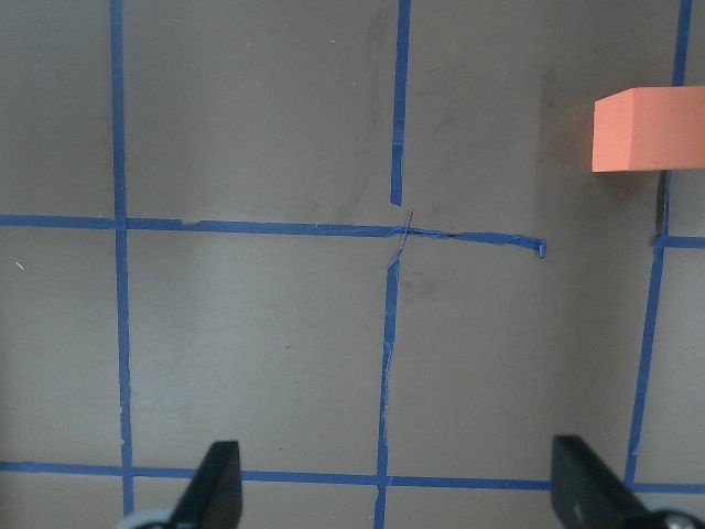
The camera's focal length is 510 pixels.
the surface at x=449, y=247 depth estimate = 455 millimetres
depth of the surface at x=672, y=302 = 460 millimetres
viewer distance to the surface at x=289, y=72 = 434 millimetres
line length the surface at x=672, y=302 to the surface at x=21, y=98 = 602 millimetres
